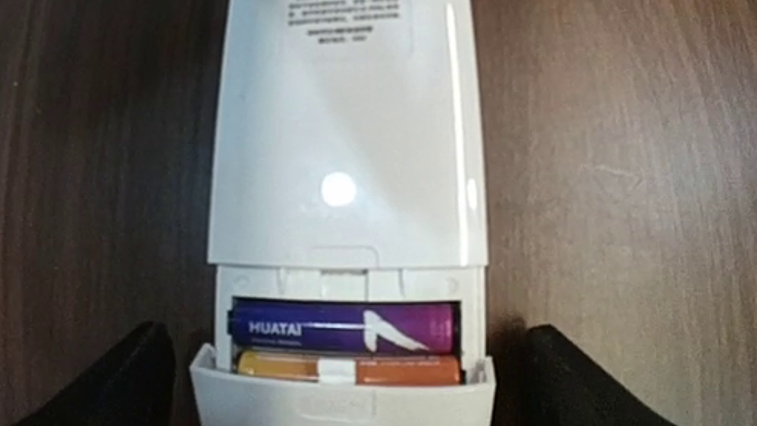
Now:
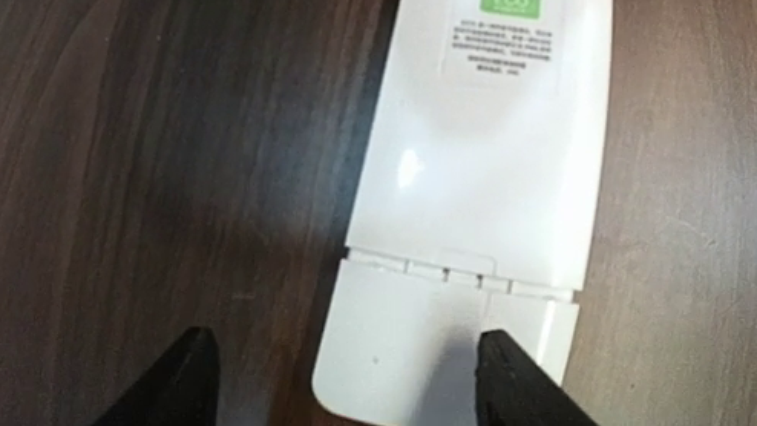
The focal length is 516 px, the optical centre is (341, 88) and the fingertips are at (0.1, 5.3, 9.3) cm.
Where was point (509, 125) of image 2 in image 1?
[363, 95]
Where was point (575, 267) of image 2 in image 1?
[475, 241]
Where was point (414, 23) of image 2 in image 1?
[246, 10]
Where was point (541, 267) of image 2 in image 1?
[433, 248]
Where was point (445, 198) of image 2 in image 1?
[305, 190]
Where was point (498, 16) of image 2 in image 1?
out of view
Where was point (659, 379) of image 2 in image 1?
[615, 346]
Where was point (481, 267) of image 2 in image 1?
[363, 260]
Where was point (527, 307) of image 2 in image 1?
[428, 294]
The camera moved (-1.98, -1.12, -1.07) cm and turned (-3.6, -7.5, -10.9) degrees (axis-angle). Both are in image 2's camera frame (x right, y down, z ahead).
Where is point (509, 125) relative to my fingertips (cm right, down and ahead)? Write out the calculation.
In image 1: (363, 95)
Lens distortion: small
Without the rotation = (363, 95) rotated by (3.6, 7.5, 10.9) degrees = (432, 73)
Parallax in x = 432 − 509 = -77 px
Pixels from centre = 432 − 341 = 91 px
Depth = (focal length × move right − pixels from centre × move ahead) / parallax = (516 × (-1.98) − 91 × (-1.07)) / (-77) = (-1021.68 − (-97.37)) / (-77) = -924.31 / (-77) = 12.0 cm
Right of the camera ≈ 4.1 cm
Down from the camera ≈ 0.9 cm
From the fingertips = (right, down, depth) − fingertips = (4.1, 0.9, 12.0) − (0.1, 5.3, 9.3) = (4.0, -4.4, 2.7) cm
Between the fingers? no
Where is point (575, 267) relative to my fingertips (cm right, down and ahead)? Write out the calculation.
In image 1: (475, 241)
Lens distortion: too large to triangulate
Estimated depth ≈ 10.0 cm
Right of the camera ≈ 5.1 cm
Down from the camera ≈ 3.9 cm
From the fingertips = (right, down, depth) − fingertips = (5.1, 3.9, 10.0) − (0.1, 5.3, 9.3) = (5.0, -1.4, 0.7) cm
Between the fingers? maybe
